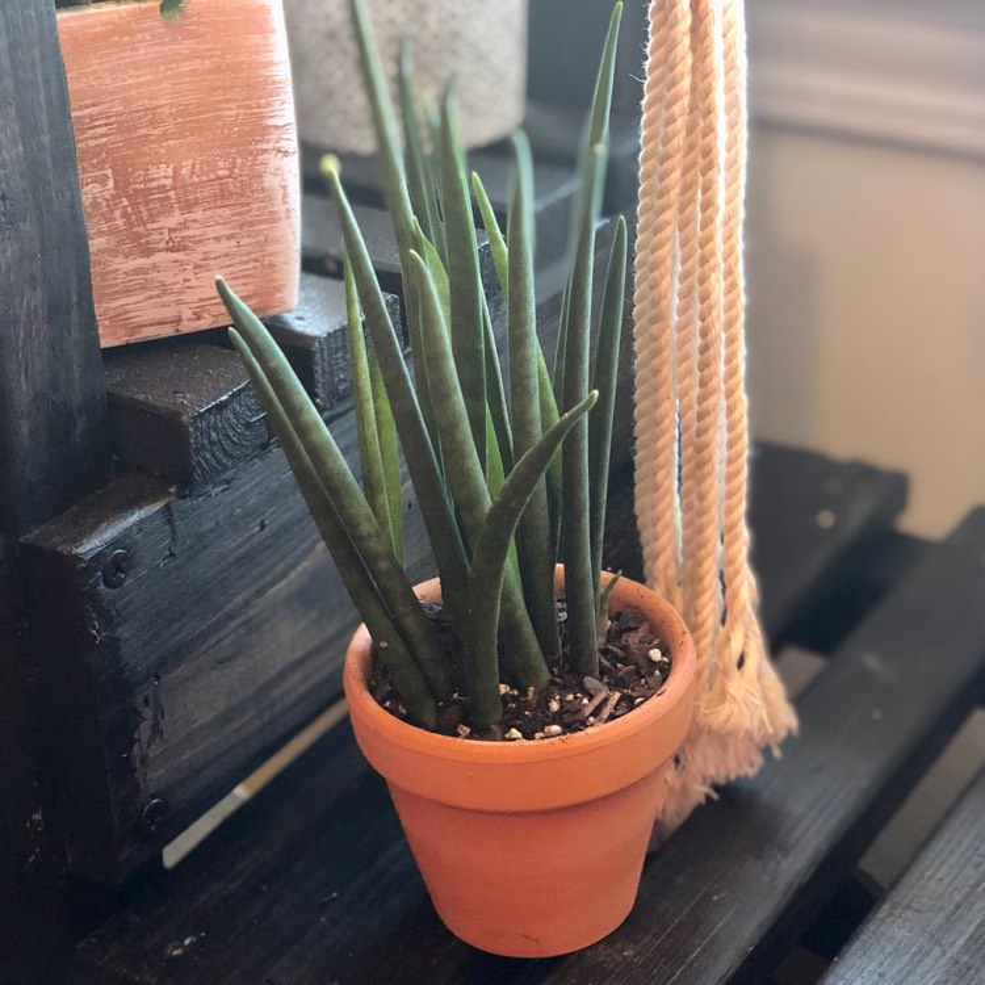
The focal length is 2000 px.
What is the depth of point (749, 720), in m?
0.734
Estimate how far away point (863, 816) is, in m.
0.782
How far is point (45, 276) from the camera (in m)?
0.645
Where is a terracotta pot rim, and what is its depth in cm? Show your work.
Location: (524, 746)
Endpoints: (361, 717), (690, 686)
Apparent size = √((690 − 361)² + (717 − 686)²) = 330 px
Actual size ≈ 10.5 cm
Distance = focal length × actual size ÷ apparent size = 2000 × 10.5 ÷ 330 = 63.6 cm
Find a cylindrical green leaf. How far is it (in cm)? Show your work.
Location: (343, 497)
Endpoints: (221, 280), (449, 694)
Apparent size = √((449 − 221)² + (694 − 280)²) = 473 px
Actual size ≈ 14.6 cm
Distance = focal length × actual size ÷ apparent size = 2000 × 14.6 ÷ 473 = 61.7 cm
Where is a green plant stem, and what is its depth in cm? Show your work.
Location: (577, 440)
Endpoints: (577, 673), (596, 145)
Apparent size = √((596 − 577)² + (673 − 145)²) = 528 px
Actual size ≈ 17.0 cm
Distance = focal length × actual size ÷ apparent size = 2000 × 17.0 ÷ 528 = 64.4 cm
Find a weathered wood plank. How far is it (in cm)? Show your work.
Location: (183, 409)
Endpoints: (107, 374), (263, 444)
Apparent size = √((263 − 107)² + (444 − 374)²) = 171 px
Actual size ≈ 5.8 cm
Distance = focal length × actual size ÷ apparent size = 2000 × 5.8 ÷ 171 = 67.8 cm
